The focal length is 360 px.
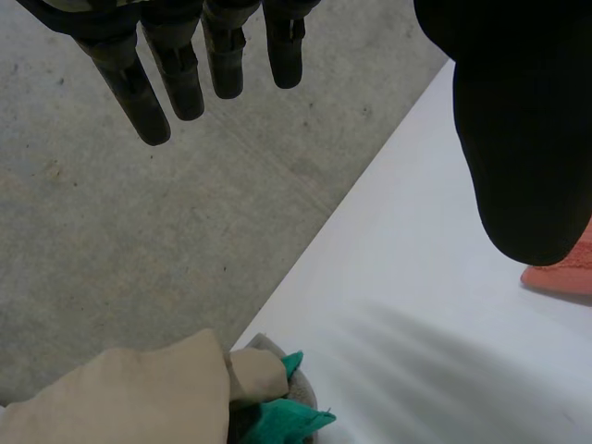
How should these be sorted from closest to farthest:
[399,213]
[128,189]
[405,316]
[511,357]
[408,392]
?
[511,357]
[408,392]
[405,316]
[399,213]
[128,189]

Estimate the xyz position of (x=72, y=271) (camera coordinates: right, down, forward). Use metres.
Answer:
(-0.356, 0.074, 0.572)

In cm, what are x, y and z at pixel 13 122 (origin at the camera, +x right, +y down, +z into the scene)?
(-42.6, -15.4, 54.1)

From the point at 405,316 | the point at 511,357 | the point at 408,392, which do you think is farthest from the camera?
the point at 405,316

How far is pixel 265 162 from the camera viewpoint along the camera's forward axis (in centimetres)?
67.3

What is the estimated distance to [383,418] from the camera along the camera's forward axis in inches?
11.42

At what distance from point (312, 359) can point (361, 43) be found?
2.035ft

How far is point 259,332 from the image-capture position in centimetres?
60.8

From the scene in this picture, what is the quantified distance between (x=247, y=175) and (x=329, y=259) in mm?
220

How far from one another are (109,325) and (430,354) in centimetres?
51.5

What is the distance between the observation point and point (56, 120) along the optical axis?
0.560 metres

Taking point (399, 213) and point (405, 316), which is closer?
point (405, 316)

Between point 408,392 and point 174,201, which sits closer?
point 408,392

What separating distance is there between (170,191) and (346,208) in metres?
0.313

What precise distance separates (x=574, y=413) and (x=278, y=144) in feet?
1.892

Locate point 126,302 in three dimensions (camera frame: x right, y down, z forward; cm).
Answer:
(-28.3, 12.8, 60.0)

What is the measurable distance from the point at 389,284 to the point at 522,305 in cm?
15.6

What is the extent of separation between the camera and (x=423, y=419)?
0.863 feet

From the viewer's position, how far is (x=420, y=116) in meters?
0.697

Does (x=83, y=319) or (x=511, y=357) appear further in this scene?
(x=83, y=319)

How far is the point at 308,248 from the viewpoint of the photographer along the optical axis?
69.6cm

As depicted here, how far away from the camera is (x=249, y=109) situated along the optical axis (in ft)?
2.166

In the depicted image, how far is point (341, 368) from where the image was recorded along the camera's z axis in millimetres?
371
